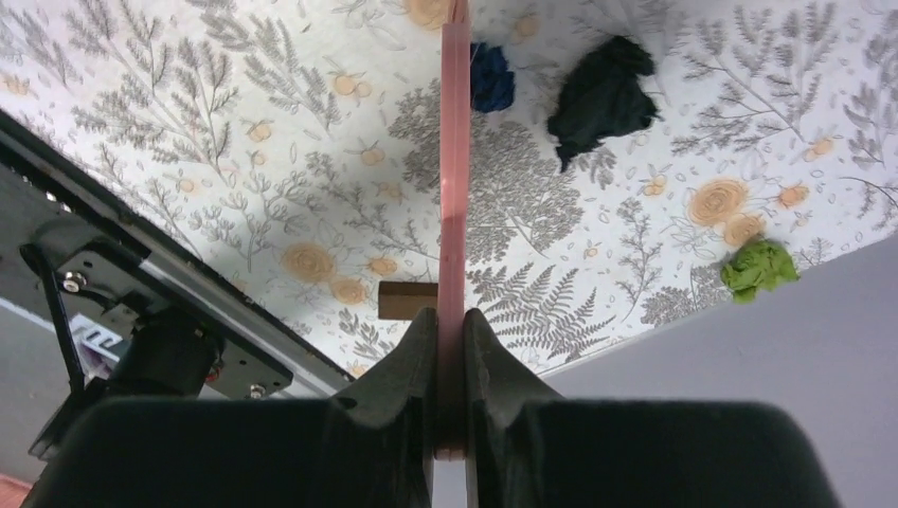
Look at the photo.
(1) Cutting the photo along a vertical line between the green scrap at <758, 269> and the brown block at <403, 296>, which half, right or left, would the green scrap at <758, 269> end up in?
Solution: Right.
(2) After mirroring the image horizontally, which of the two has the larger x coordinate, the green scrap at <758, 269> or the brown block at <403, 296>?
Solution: The brown block.
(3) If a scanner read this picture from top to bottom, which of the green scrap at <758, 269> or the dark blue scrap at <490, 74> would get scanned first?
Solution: The dark blue scrap.
